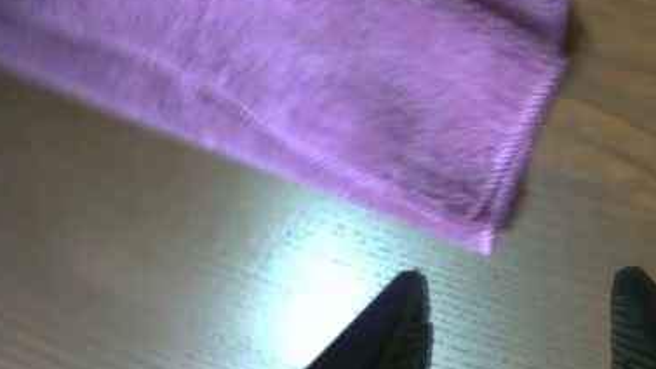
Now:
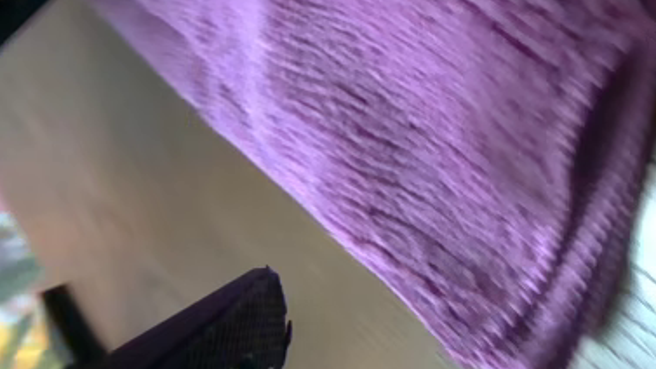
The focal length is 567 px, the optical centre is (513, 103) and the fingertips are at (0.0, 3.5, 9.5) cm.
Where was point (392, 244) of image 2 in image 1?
[405, 177]
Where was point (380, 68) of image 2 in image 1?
[411, 76]
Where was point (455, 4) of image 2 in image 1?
[484, 43]
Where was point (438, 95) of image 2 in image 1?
[452, 90]
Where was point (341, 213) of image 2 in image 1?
[367, 162]
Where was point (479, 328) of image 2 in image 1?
[466, 210]
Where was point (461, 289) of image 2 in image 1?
[454, 193]
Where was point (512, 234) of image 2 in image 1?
[480, 161]
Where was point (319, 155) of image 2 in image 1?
[353, 127]
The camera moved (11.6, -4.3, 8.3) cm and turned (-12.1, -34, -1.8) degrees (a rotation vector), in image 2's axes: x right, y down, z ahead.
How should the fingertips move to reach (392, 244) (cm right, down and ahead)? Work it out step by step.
Match in image 1: (405, 177)
Lens distortion: small
With the camera's turn undone = (405, 177) rotated by (12.1, 34, 1.8) degrees = (757, 56)
Parallax in x = 757 − 392 = 365 px
Pixels from centre = 757 − 513 = 244 px
Depth = (focal length × move right − pixels from centre × move ahead) ÷ parallax = (567 × 11.6 − 244 × 8.3) ÷ 365 = (6577.2 − 2025.2) ÷ 365 = 4552 ÷ 365 = 12.5 cm
Right of the camera = (x − centre x) × depth ÷ focal length = (392 − 513) × 12.5 ÷ 567 = -2.7 cm
Down from the camera = (y − centre y) × depth ÷ focal length = (244 − 103) × 12.5 ÷ 567 = 3.1 cm
From the fingertips = (right, down, depth) − fingertips = (-2.7, 3.1, 12.5) − (0.0, 3.5, 9.5) = (-2.7, -0.4, 3.0) cm
If I closed now, would that point be between the fingertips? no
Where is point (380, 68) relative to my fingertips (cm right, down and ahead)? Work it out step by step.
Match in image 1: (411, 76)
Lens distortion: small
With the camera's turn undone = (411, 76) rotated by (12.1, 34, 1.8) degrees = (770, -56)
Parallax in x = 770 − 380 = 390 px
Pixels from centre = 770 − 513 = 257 px
Depth = (focal length × move right − pixels from centre × move ahead) ÷ parallax = (567 × 11.6 − 257 × 8.3) ÷ 390 = (6577.2 − 2133.1) ÷ 390 = 4444.1 ÷ 390 = 11.4 cm
Right of the camera = (x − centre x) × depth ÷ focal length = (380 − 513) × 11.4 ÷ 567 = -2.7 cm
Down from the camera = (y − centre y) × depth ÷ focal length = (68 − 103) × 11.4 ÷ 567 = -0.7 cm
From the fingertips = (right, down, depth) − fingertips = (-2.7, -0.7, 11.4) − (0.0, 3.5, 9.5) = (-2.7, -4.2, 1.9) cm
If I closed now, would that point be between the fingertips? no
